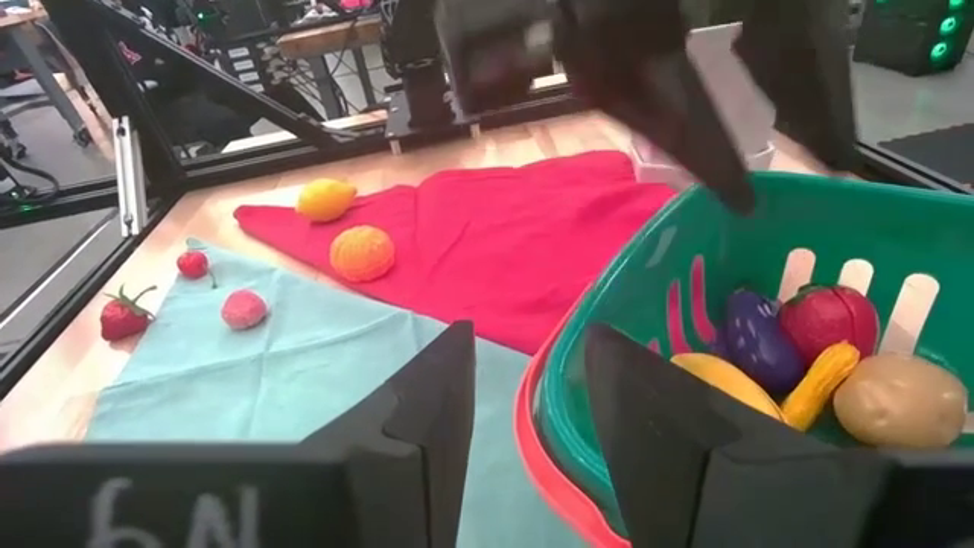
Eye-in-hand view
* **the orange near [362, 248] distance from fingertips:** 31.7 cm
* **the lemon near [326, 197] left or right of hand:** left
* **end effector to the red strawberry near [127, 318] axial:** 26.3 cm
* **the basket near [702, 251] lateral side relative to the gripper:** right
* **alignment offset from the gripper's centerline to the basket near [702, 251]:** right by 11.0 cm, down by 3.1 cm
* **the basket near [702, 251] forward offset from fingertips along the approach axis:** 16.6 cm
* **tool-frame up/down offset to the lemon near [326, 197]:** down by 4.9 cm
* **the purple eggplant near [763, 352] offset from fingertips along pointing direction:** 12.6 cm
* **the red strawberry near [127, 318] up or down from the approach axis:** down
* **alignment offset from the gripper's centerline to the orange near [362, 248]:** left by 11.1 cm, down by 7.0 cm
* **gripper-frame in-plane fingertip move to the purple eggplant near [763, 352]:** right by 13.2 cm, down by 7.2 cm
